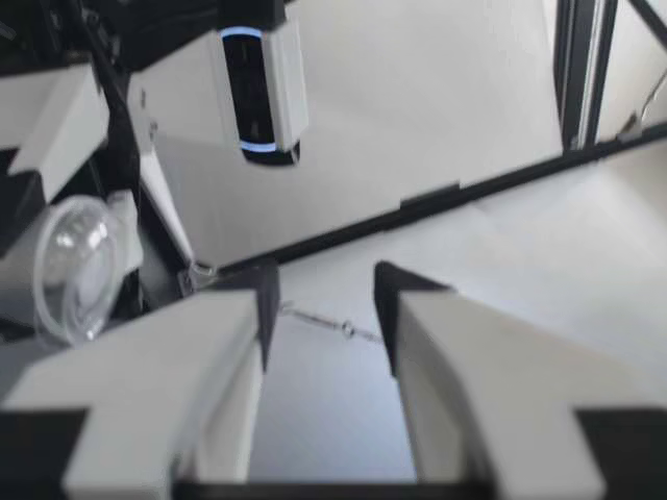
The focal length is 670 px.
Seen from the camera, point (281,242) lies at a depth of 812 millimetres.
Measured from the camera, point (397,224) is 764 millimetres away.
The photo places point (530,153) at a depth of 794 millimetres.
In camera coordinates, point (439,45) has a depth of 721 millimetres.
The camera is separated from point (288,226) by 805 millimetres.
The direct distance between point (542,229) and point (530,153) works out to 110 millimetres.
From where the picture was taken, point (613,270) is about 691 millimetres away.
